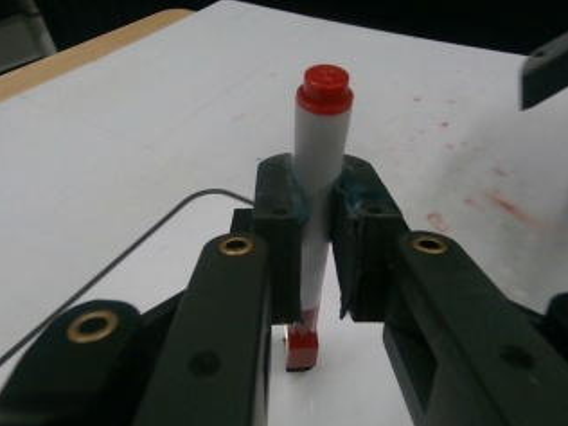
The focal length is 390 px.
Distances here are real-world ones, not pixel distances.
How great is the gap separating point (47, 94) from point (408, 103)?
298 mm

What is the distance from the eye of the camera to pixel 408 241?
0.078 meters

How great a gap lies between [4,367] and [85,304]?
0.430ft

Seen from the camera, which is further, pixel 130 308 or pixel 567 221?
pixel 567 221

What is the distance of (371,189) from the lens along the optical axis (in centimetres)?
9.5

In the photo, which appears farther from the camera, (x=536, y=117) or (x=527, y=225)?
(x=536, y=117)

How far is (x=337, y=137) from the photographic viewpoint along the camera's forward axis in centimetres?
9.1

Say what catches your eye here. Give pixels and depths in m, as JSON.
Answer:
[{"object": "white marker", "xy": [319, 160], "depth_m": 0.094}]

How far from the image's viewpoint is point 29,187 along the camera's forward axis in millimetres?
243

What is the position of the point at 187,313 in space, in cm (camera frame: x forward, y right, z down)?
(6.0, -1.5, 1.6)

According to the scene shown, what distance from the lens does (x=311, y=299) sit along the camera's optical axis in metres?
0.121

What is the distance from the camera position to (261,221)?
82mm

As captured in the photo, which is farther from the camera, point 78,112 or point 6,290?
point 78,112

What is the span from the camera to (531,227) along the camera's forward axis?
20.9 centimetres

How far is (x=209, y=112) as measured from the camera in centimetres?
30.3

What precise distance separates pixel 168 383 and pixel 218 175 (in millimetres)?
206

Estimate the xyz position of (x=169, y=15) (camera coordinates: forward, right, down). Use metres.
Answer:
(0.495, -0.144, -0.250)

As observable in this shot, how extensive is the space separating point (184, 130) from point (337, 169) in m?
0.212
